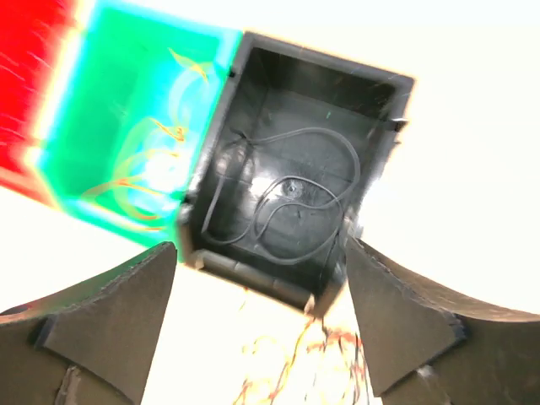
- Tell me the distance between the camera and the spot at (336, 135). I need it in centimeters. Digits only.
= 30.8
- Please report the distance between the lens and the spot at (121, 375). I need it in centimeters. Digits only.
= 9.3
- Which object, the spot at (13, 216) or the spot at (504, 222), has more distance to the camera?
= spot at (13, 216)
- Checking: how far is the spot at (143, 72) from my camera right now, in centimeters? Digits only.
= 32.8
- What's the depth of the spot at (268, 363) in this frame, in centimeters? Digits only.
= 30.6
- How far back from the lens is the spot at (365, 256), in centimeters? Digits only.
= 11.7
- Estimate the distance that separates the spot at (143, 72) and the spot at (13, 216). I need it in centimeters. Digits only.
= 21.3
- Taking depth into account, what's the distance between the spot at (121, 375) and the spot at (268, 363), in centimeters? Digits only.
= 23.9
